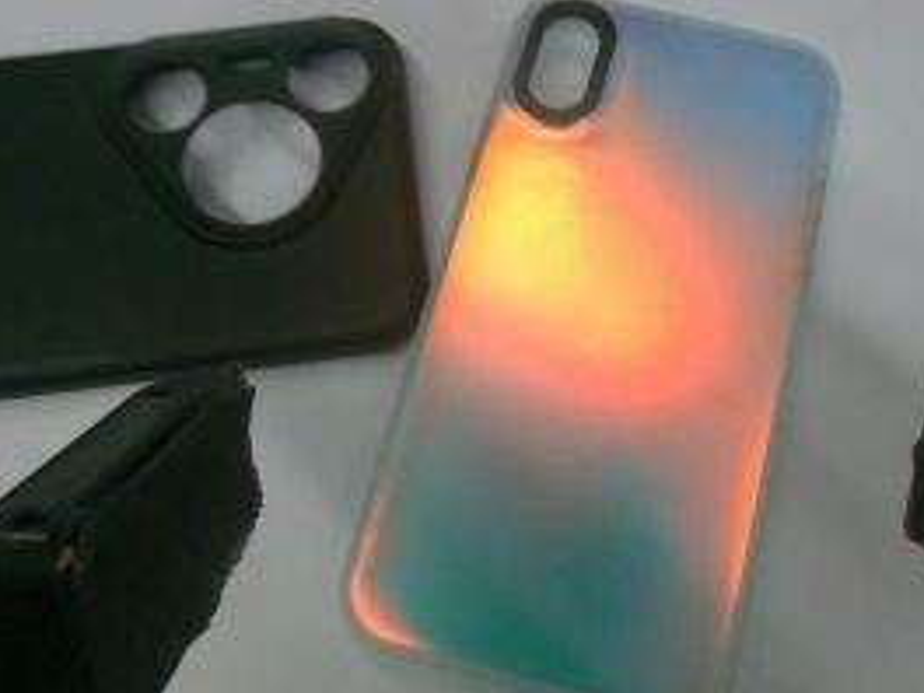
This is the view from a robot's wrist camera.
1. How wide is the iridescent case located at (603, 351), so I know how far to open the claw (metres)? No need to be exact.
Probably around 0.07 metres.
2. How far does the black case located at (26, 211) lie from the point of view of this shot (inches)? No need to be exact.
That's 6 inches.
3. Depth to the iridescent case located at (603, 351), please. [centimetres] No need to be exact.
Approximately 16 centimetres.
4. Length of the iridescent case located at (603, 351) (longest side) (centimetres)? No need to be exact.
I'd guess 15 centimetres.
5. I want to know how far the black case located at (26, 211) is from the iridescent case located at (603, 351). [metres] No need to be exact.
About 0.12 metres apart.
